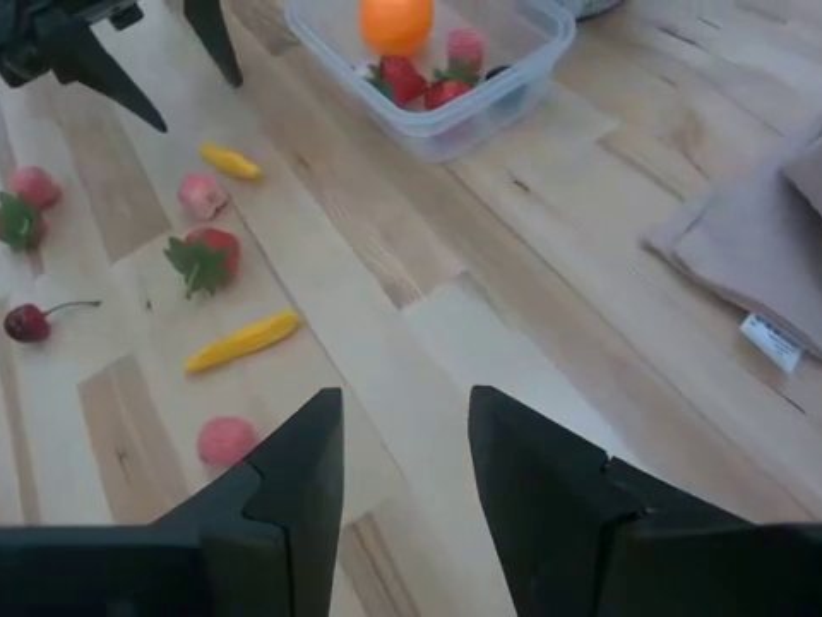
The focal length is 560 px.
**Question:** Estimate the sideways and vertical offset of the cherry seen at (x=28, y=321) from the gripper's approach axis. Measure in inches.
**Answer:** 8.2 in left, 2.6 in down

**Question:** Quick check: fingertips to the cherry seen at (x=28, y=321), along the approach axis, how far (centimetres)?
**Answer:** 21.4 cm

